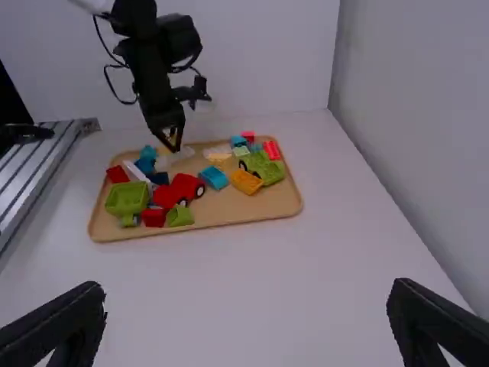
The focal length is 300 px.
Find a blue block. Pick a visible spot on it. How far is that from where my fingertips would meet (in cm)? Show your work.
Where the fingertips would meet: at (247, 297), depth ≈ 9.5 cm
Blue block: at (212, 176), depth ≈ 58.9 cm
Forward = object depth - fingertip depth = 58.9 - 9.5 = 49.4 cm
Right of the fingertips ≈ -6.5 cm
Down from the fingertips ≈ -5.6 cm
Distance = sqrt(forward^2 + right^2 + down^2) = sqrt(49.4^2 + (-6.5)^2 + (-5.6)^2) = 50.1 cm
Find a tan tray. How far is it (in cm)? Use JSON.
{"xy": [226, 206], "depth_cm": 55.0}
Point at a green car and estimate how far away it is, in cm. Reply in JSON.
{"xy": [257, 164], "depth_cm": 60.9}
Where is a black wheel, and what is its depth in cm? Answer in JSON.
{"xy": [201, 189], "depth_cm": 57.1}
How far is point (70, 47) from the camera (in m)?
0.67
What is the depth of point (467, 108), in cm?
39.3
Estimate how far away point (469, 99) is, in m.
0.39
